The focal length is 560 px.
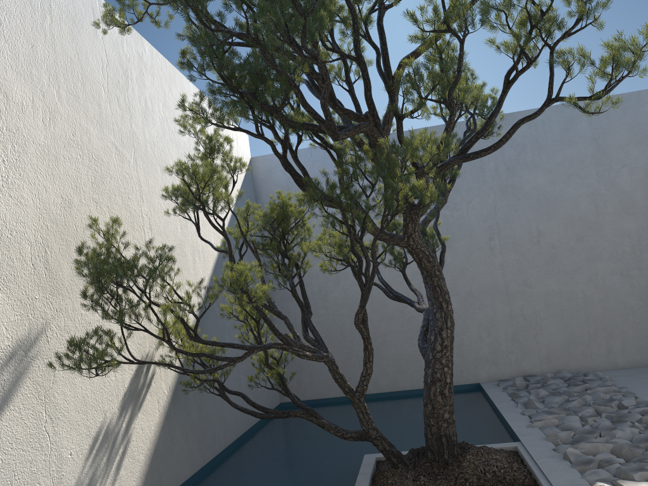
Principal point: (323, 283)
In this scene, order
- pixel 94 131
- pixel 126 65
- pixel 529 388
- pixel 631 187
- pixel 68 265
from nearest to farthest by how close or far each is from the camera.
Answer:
pixel 68 265 → pixel 94 131 → pixel 126 65 → pixel 529 388 → pixel 631 187

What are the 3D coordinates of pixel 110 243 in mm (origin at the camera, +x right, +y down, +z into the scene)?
(-932, -176, 2443)

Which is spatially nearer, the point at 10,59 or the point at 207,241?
the point at 10,59

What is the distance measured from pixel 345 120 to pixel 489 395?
3.11 m

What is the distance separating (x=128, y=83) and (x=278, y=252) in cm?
143

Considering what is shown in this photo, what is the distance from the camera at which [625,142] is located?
222 inches

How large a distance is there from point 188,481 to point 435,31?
302 cm

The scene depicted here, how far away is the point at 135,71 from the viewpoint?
3.68 m

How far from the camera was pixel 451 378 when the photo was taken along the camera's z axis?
2.97 m

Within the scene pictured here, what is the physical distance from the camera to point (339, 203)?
8.38 ft

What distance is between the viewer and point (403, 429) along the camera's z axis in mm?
4433

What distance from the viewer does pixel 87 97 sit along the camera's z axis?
3042 mm

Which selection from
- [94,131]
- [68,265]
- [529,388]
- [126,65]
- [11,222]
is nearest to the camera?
[11,222]

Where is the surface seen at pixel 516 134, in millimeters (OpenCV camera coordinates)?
(1998, -1551, 5822)

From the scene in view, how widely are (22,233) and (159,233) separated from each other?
133 centimetres

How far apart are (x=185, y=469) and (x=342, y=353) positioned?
2717mm

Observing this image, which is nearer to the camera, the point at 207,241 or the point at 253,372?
the point at 207,241

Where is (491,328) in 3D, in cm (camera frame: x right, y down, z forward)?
(174, 46, 583)

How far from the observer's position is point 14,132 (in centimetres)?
243

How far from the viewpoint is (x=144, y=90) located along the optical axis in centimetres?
377

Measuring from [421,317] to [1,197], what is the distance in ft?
14.5

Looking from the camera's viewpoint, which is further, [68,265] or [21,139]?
[68,265]

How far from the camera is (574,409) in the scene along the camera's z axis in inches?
163
